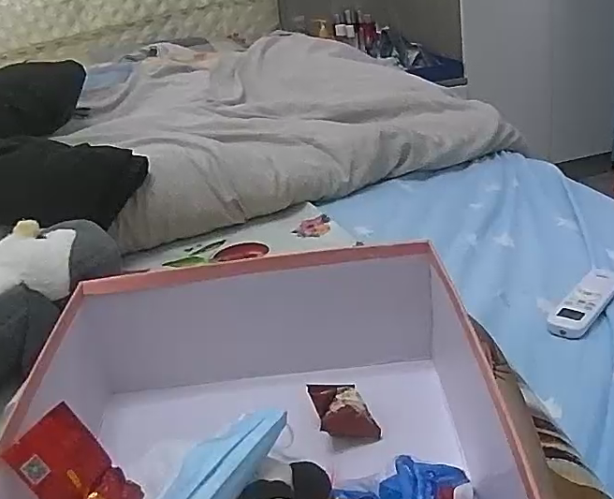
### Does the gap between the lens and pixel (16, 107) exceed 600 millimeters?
yep

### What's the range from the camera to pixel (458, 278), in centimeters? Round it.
75 centimeters

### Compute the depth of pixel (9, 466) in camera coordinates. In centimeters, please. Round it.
39 centimeters

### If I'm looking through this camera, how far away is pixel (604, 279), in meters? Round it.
0.71 meters

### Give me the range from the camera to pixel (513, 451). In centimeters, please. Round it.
35 centimeters

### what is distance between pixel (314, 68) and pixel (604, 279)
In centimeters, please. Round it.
83 centimeters

